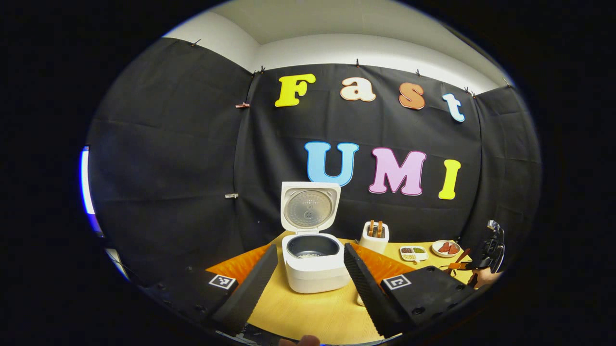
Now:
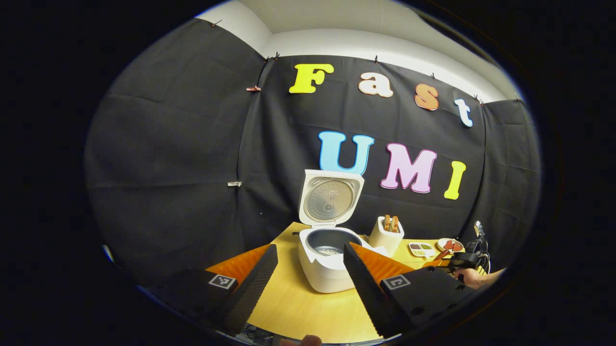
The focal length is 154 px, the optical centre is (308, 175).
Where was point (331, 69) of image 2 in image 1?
[313, 79]
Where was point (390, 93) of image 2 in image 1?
[372, 97]
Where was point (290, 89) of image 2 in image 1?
[276, 103]
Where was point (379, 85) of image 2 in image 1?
[361, 89]
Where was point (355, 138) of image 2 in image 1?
[339, 146]
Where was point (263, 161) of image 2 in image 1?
[257, 173]
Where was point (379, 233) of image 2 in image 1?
[363, 238]
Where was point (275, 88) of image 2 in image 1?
[263, 103]
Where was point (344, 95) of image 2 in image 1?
[327, 104]
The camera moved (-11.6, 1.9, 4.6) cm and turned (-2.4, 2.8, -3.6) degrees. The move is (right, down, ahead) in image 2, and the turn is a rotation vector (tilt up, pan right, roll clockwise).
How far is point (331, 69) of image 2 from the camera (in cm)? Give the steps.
Same point in image 1: (313, 79)
Lens distortion: too large to triangulate
Depth by eye ≈ 81.8 cm
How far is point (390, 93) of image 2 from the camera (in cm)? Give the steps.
Same point in image 1: (372, 97)
Lens distortion: too large to triangulate
Depth by eye ≈ 75.7 cm
